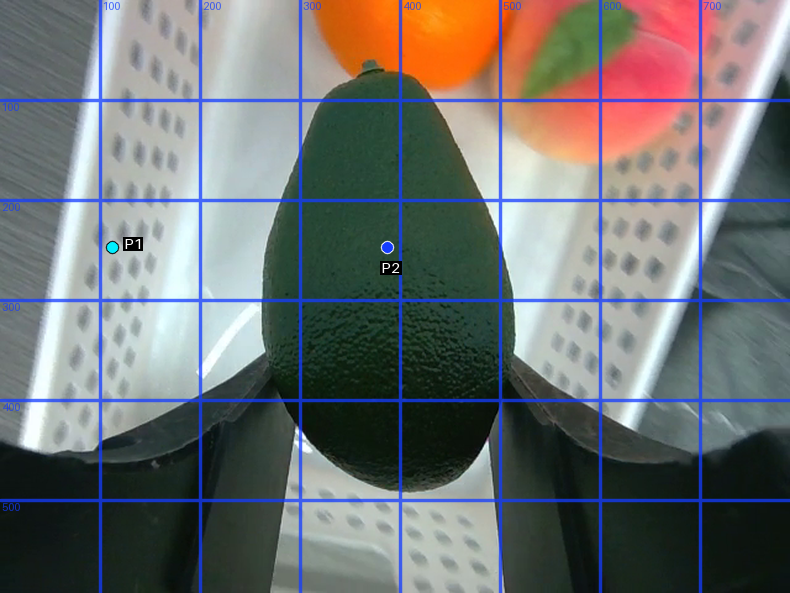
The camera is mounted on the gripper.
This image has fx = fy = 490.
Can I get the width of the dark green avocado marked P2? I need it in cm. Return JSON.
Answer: {"answer_cm": 5.5}
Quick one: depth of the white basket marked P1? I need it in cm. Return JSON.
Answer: {"answer_cm": 17.7}
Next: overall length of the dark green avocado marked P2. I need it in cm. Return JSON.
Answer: {"answer_cm": 9.8}
